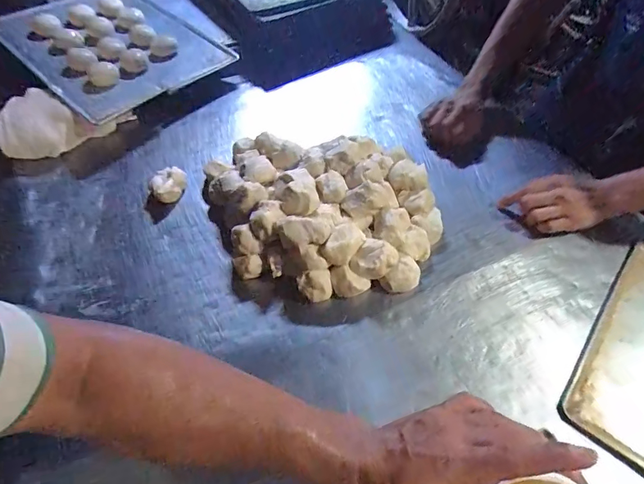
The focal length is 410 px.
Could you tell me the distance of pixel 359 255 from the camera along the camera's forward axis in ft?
1.752

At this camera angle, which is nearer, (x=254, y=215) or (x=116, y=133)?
(x=254, y=215)

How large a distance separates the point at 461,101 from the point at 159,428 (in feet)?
2.201

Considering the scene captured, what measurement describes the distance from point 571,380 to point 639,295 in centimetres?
16.5

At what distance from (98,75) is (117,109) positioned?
63mm

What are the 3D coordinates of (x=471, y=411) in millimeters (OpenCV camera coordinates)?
(125, 142, 341)

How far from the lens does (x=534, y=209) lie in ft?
1.926

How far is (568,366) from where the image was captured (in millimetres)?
494

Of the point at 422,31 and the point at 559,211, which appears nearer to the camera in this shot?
the point at 559,211

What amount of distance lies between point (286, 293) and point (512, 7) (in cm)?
61.2

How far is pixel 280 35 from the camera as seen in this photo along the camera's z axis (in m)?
0.902

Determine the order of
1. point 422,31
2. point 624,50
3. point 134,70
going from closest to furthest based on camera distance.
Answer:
point 624,50 → point 134,70 → point 422,31

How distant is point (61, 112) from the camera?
697 millimetres

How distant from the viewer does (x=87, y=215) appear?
64.5 centimetres

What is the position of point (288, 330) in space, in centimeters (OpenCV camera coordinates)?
(-4.2, 11.1, 50.9)

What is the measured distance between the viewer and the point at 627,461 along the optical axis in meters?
0.430

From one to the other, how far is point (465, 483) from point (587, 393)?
11.01 inches

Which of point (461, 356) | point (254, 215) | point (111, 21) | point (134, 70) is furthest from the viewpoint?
point (111, 21)

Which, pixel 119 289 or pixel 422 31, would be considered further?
pixel 422 31

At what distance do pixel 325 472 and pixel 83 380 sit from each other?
0.196 meters

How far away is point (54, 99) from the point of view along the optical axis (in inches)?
27.66

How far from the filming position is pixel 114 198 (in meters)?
0.663

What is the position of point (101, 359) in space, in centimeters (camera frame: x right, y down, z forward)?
(-16.1, 8.6, 29.7)
